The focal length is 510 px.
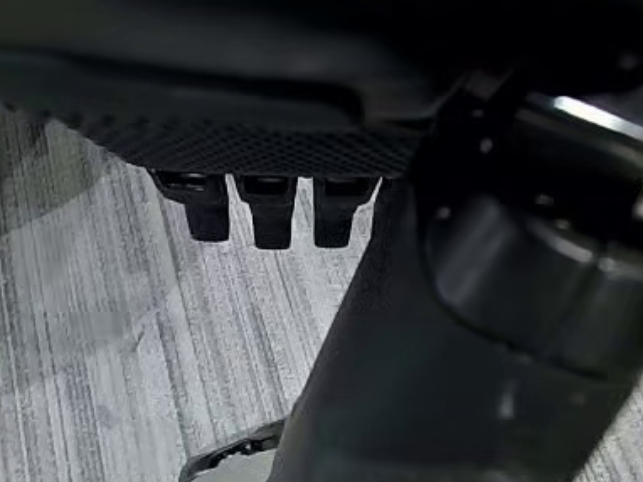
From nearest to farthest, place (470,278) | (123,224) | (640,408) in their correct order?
(470,278) → (640,408) → (123,224)

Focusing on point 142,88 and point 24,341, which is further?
point 24,341

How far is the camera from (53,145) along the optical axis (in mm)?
816

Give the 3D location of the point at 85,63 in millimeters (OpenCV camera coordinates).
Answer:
(-24, -18, 55)

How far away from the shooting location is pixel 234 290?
2.302 ft

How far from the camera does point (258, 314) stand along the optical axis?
2.251 feet

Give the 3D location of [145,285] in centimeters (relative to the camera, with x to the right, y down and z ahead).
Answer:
(-24.7, 6.4, 71.2)

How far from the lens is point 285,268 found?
0.71 meters

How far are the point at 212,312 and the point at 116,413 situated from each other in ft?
0.59

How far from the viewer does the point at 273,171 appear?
0.270ft

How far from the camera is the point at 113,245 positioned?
0.74 metres

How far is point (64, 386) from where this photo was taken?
2.168 ft

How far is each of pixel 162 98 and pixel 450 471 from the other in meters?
0.05

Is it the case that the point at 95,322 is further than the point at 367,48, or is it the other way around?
the point at 95,322

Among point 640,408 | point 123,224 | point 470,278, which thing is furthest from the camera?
point 123,224

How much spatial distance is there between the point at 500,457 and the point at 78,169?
0.85m

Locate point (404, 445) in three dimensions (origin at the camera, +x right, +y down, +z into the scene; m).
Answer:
(0.010, 0.025, 0.059)

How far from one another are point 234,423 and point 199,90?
63.1cm

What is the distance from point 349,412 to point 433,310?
0.066 ft

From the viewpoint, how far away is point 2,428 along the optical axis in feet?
2.11

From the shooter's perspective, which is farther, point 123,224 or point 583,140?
point 123,224

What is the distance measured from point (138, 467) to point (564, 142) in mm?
683

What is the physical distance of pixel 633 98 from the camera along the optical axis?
5.5 cm
